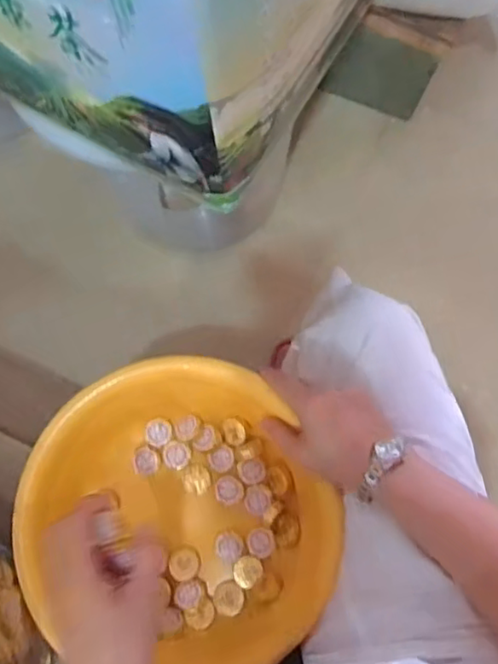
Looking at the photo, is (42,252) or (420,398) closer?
(420,398)

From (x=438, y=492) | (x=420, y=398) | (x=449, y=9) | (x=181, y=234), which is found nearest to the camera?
(x=438, y=492)

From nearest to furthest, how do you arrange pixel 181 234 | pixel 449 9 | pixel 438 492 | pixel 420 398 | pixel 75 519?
pixel 75 519, pixel 438 492, pixel 420 398, pixel 449 9, pixel 181 234

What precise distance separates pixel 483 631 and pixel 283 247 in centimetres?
78.8

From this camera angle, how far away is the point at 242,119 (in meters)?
0.543

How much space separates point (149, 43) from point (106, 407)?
32.6 centimetres

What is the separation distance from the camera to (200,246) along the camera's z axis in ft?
3.735

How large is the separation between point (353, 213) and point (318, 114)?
0.653ft

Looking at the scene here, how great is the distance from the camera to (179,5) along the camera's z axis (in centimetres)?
38.3

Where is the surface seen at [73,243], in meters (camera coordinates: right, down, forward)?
(-0.323, -0.163, 1.152)

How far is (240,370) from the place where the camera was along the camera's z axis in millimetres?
605

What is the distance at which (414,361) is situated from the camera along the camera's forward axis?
603 mm

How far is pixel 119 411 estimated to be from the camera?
2.005 feet

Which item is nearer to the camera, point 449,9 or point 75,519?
point 75,519

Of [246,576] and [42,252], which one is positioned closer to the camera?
[246,576]

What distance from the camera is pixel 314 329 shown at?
657mm

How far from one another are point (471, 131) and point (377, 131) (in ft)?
0.579

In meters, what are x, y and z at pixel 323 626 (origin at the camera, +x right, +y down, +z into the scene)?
(0.063, 0.250, 0.537)

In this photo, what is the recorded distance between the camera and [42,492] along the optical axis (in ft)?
1.878

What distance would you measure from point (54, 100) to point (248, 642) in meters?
0.546

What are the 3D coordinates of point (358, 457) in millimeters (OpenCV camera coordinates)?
(93, 105, 531)

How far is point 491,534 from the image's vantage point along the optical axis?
0.479m

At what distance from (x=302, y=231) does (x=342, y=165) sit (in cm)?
15.5
